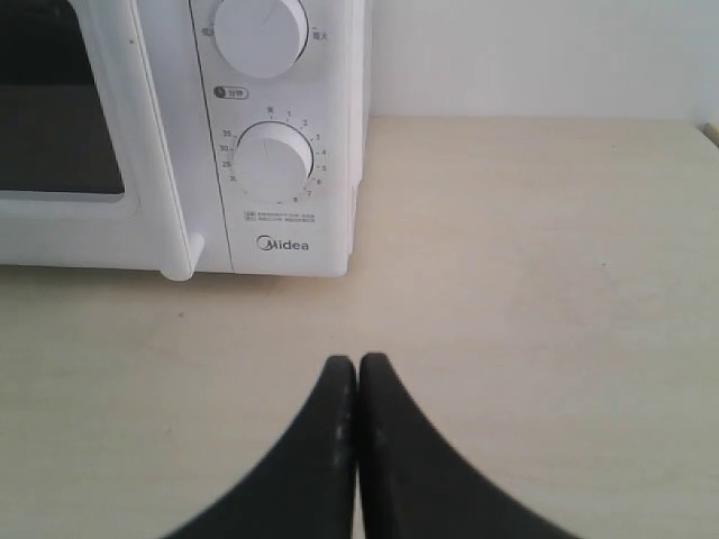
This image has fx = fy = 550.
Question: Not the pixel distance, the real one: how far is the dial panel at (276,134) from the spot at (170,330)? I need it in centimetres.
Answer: roughly 15.8cm

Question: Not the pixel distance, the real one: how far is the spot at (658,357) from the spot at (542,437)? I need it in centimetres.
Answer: roughly 11.1cm

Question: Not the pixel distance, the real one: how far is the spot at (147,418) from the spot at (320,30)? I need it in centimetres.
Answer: roughly 23.7cm

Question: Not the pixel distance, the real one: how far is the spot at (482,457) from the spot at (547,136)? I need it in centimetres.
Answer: roughly 45.0cm

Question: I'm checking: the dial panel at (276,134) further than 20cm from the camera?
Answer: yep

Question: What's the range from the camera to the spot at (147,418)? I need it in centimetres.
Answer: roughly 32.0cm

